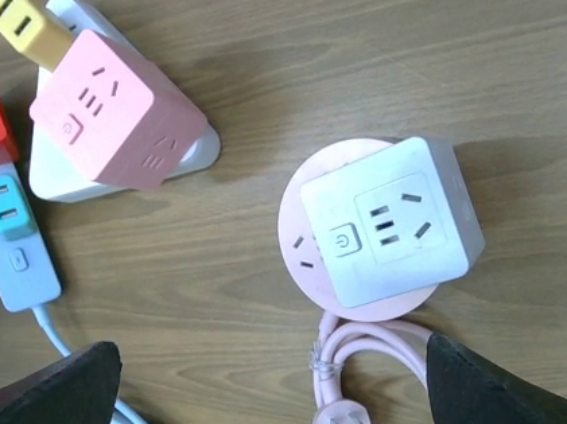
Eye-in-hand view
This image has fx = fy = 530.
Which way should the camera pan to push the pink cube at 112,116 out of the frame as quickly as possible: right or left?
right

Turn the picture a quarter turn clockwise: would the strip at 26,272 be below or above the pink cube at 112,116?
above

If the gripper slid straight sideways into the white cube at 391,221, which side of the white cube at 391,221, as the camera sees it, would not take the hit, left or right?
right

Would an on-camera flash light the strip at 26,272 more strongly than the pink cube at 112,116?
no

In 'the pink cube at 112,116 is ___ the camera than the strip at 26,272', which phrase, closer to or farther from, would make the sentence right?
closer to

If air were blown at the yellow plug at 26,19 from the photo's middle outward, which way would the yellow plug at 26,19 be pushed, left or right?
left

